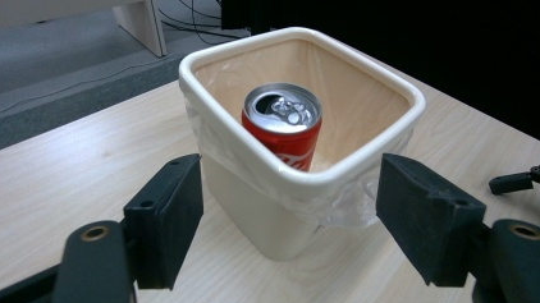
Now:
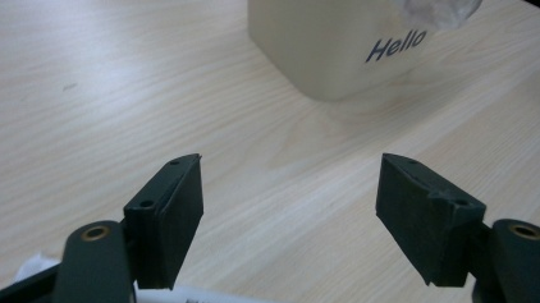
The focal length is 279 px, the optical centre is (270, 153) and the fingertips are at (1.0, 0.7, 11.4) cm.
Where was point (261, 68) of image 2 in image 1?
[223, 230]
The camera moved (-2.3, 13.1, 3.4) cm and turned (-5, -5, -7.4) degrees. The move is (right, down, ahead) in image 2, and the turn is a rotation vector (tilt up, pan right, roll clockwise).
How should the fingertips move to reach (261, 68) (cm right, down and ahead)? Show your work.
In image 1: (223, 230)
Lens distortion: small
Corrected for the turn = (223, 230) rotated by (5, 5, 7.4) degrees = (241, 199)
Disparity in y = 199 - 68 = 131 px
Pixels from centre = 199 - 153 = 46 px
Depth = (focal length * move down - pixels from centre * move ahead) / disparity = (279 * 13.1 - 46 * 3.4) / 131 = (3654.9 - 156.4) / 131 = 3498.5 / 131 = 26.7 cm
Right of the camera = (x - centre x) * depth / focal length = (261 - 270) * 26.7 / 279 = -0.9 cm
Down from the camera = (y - centre y) * depth / focal length = (68 - 153) * 26.7 / 279 = -8.1 cm
Offset = (right, down, depth) - fingertips = (-0.9, -8.1, 26.7) - (1.0, 0.7, 11.4) = (-1.9, -8.8, 15.3) cm
Is that point where the fingertips would close? no
